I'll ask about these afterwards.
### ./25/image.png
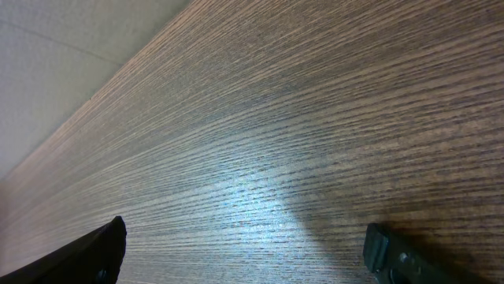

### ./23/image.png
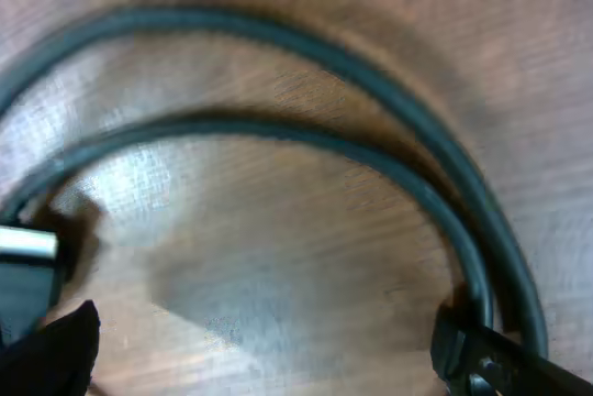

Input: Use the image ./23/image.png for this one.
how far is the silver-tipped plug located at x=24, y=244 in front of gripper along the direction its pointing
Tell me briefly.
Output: Something like 0.013 m.
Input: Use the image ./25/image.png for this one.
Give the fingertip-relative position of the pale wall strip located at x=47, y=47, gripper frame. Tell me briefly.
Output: 0.182 m to the left, 0.053 m up and 0.168 m forward from the fingertips.
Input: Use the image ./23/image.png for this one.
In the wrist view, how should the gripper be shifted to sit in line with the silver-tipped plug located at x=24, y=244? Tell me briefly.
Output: Slide 0.069 m to the left and 0.018 m up.
